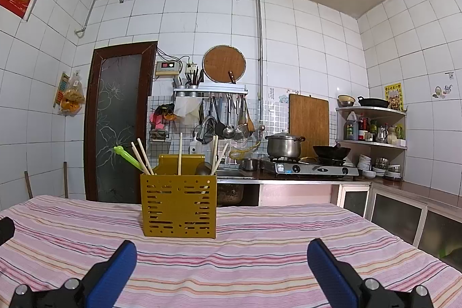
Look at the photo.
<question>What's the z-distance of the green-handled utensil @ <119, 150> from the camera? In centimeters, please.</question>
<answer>approx. 41.1 centimeters</answer>
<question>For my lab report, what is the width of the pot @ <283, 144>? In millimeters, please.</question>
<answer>approx. 230 millimeters</answer>
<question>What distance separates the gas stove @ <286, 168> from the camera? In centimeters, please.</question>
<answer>approx. 126.0 centimeters</answer>
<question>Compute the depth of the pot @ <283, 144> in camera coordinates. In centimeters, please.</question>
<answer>approx. 134.3 centimeters</answer>
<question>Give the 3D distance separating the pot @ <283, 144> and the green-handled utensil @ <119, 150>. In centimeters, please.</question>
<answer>approx. 114.2 centimeters</answer>
